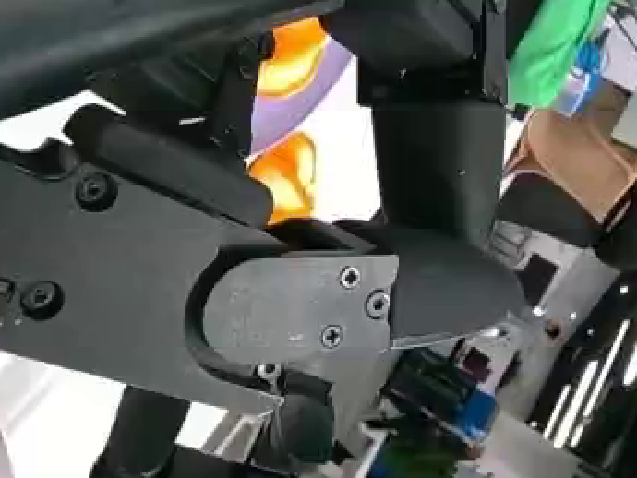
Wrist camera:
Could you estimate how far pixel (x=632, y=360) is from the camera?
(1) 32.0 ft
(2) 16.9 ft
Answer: 2
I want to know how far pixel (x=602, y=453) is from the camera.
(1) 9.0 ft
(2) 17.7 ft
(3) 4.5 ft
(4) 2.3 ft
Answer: 2
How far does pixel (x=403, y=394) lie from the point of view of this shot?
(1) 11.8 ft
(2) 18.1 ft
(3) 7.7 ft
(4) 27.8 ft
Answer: 2
